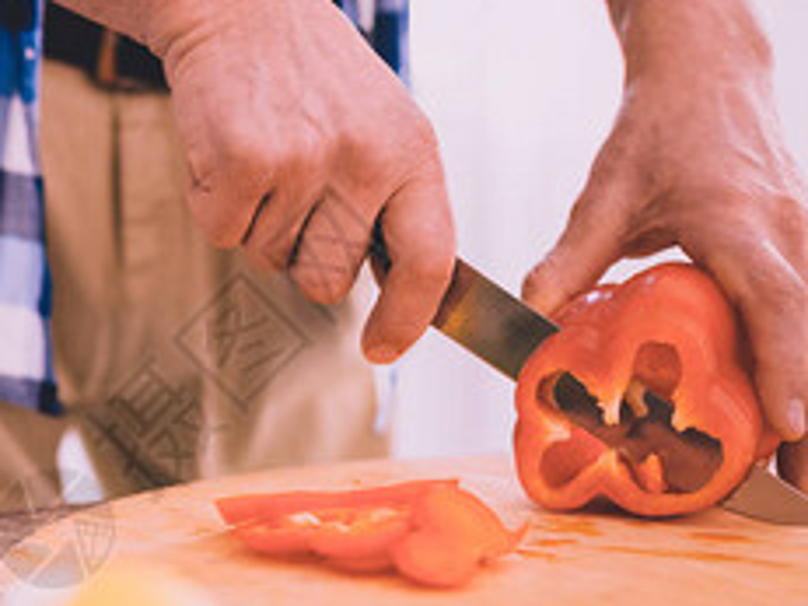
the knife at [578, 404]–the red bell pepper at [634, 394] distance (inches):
0.8
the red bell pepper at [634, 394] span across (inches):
3.6
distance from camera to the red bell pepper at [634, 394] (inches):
33.8
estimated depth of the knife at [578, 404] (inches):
33.9
